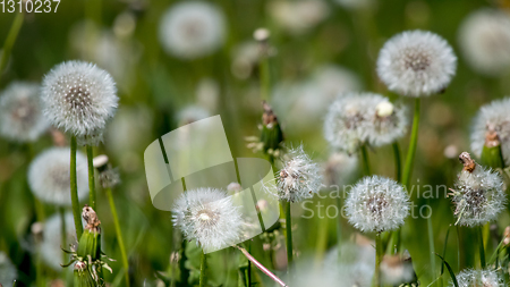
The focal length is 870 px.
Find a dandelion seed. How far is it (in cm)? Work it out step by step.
Location: (79, 100)
Edges: (61, 64), (100, 141)
Apparent span = sqrt((100 - 61)^2 + (141 - 64)^2) = 86 px
Physical span ≈ 4.7 cm
Depth = focal length * physical span / apparent span = 870 * 4.7 / 86 = 47.5 cm
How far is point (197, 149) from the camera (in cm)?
63.2
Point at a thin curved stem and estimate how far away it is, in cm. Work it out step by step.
Location: (75, 190)
Edges: (71, 136), (78, 241)
Apparent span = sqrt((78 - 71)^2 + (241 - 136)^2) = 105 px
Physical span ≈ 5.7 cm
Depth = focal length * physical span / apparent span = 870 * 5.7 / 105 = 47.2 cm
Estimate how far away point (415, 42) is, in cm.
56.7
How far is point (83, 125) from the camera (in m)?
0.473
